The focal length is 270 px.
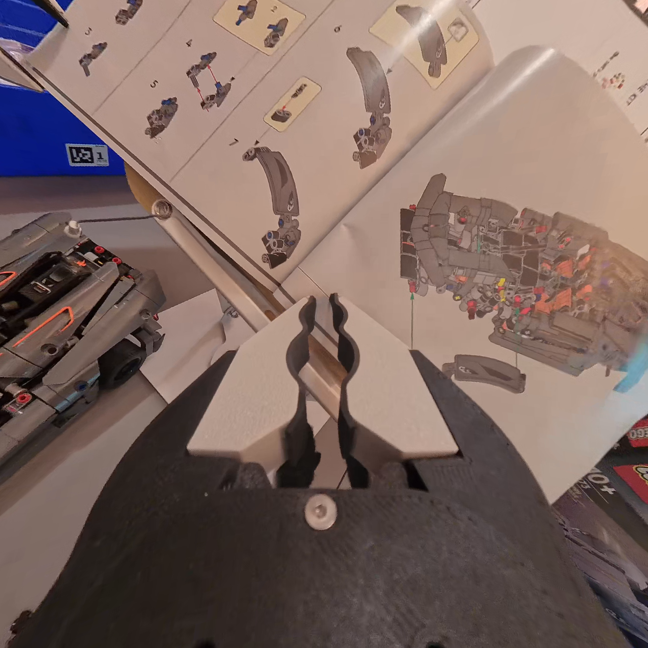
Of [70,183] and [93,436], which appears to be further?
[70,183]

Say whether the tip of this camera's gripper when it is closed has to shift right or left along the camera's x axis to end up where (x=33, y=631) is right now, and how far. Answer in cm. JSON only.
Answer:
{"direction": "left", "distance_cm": 4.3}

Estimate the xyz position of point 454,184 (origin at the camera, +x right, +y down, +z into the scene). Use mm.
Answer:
(72, -77, 150)

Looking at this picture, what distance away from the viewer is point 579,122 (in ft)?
0.47

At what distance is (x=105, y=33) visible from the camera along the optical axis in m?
0.18

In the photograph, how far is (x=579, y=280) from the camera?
152mm

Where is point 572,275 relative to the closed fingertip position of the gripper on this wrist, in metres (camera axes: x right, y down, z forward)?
(0.138, -0.012, -0.001)

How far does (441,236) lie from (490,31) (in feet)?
0.46

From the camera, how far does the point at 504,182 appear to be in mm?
148

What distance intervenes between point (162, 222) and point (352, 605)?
0.630 ft

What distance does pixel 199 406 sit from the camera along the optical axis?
0.241 feet

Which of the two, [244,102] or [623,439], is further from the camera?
[623,439]

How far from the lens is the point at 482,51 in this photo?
0.519 ft

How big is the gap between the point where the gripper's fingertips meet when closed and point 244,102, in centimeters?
12.6

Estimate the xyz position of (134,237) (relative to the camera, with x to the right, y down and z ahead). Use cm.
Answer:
(-23.8, -10.9, 34.2)

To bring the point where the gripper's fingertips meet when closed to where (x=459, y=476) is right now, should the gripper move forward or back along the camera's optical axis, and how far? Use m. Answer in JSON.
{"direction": "back", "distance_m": 0.093}

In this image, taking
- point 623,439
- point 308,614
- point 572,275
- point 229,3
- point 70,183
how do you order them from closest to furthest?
point 308,614
point 572,275
point 229,3
point 623,439
point 70,183

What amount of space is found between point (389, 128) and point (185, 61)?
0.455 feet

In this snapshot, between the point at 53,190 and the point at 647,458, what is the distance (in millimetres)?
629

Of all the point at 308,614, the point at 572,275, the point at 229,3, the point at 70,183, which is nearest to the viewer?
the point at 308,614

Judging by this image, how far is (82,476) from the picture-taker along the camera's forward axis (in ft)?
0.72

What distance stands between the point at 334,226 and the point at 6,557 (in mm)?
310

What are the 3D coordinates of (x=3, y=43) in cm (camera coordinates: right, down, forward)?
(-39.4, -34.5, 33.4)

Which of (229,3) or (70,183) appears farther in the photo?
(70,183)

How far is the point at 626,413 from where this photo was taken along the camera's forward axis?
0.17 metres

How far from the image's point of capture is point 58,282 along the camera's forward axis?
7.81 inches

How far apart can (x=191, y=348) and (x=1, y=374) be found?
0.14 m
